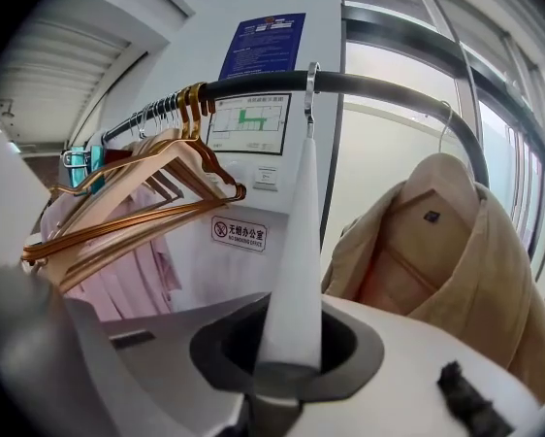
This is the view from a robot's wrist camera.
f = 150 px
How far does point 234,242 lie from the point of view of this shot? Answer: Its depth is about 597 mm.
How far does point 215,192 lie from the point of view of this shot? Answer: Its depth is about 324 mm.
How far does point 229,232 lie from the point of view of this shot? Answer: Its depth is about 596 mm.
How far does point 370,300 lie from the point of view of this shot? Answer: Its depth is about 198 mm.
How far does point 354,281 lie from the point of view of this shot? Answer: Its depth is about 218 mm.
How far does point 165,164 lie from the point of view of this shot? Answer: Its depth is about 183 mm.
